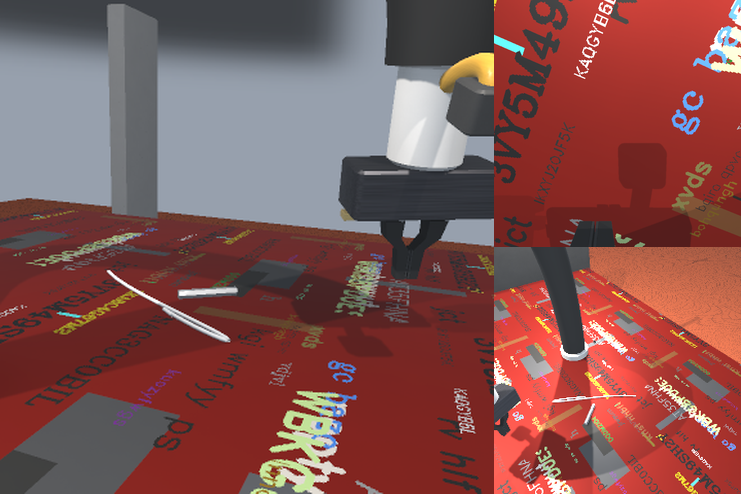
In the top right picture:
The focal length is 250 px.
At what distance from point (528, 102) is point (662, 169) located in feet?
0.360

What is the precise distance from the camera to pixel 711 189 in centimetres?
19.6

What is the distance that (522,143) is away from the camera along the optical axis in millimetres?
187

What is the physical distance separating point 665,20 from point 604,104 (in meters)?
0.066

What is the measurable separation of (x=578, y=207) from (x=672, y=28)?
0.152m

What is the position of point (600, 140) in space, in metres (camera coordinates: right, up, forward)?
(-0.013, -0.013, 0.184)

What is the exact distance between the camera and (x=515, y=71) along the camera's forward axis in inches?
6.63

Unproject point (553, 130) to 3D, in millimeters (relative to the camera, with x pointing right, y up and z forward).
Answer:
(-47, -5, 183)

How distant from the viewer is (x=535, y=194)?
0.664 feet

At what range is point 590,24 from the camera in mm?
157

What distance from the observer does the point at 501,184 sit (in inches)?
7.88

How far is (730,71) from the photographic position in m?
0.165

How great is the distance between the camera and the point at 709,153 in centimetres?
18.5

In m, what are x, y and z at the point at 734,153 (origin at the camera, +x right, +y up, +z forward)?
(0.085, -0.022, 0.184)

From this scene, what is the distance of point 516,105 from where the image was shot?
0.177 metres

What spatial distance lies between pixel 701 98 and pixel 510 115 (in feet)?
0.441
